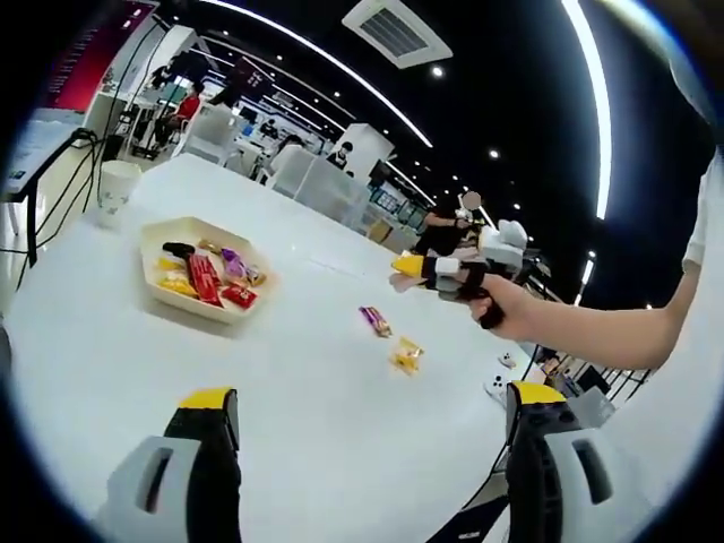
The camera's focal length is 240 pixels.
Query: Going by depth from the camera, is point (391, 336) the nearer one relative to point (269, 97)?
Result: Yes
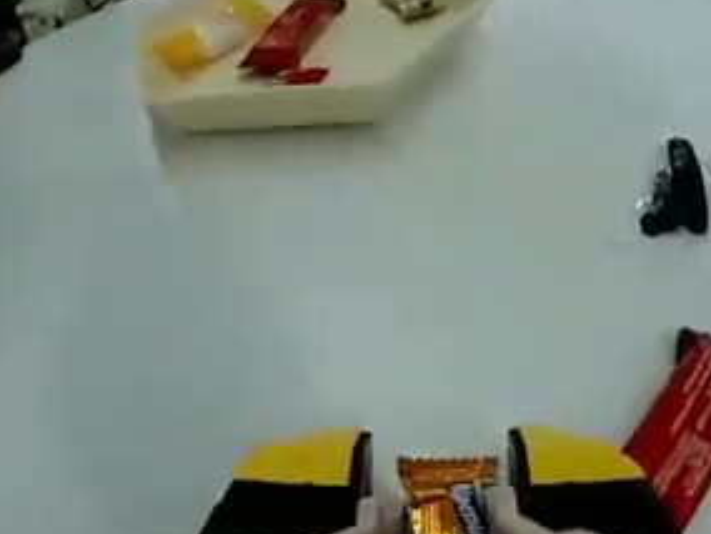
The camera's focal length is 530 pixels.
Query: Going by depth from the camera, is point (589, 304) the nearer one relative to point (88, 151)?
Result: Yes
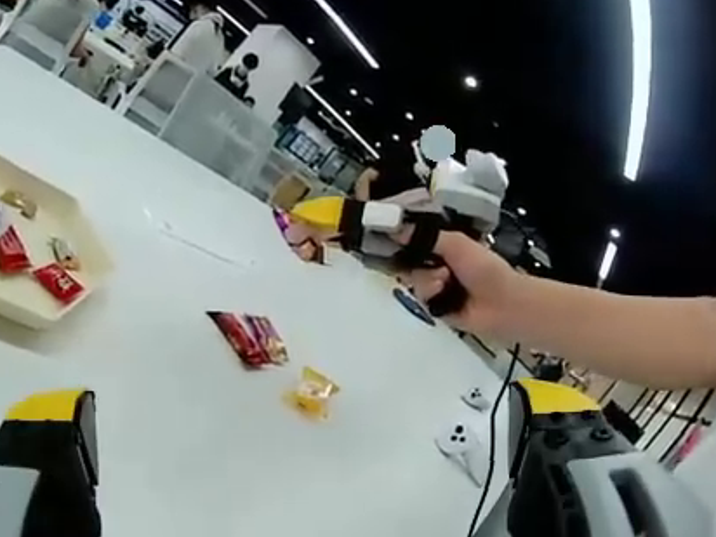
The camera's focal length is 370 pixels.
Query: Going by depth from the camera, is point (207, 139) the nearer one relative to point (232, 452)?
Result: No
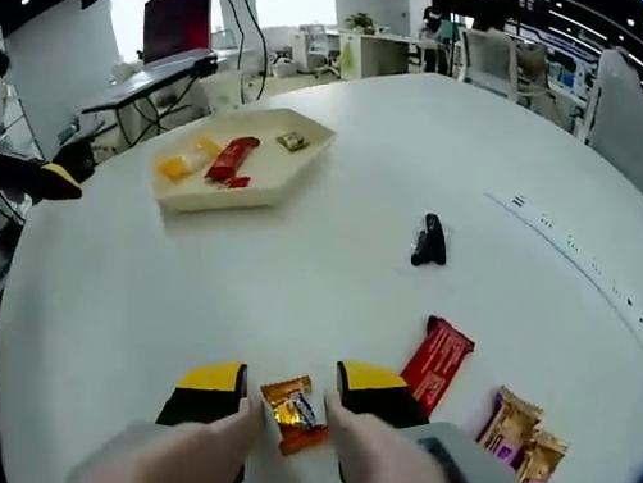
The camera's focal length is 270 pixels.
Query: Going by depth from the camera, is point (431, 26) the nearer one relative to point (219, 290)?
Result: No
